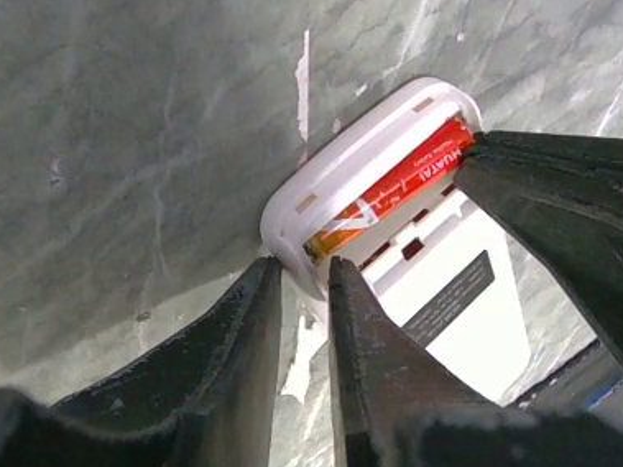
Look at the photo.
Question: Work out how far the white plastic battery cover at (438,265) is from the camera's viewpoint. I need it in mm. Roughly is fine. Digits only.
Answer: 172

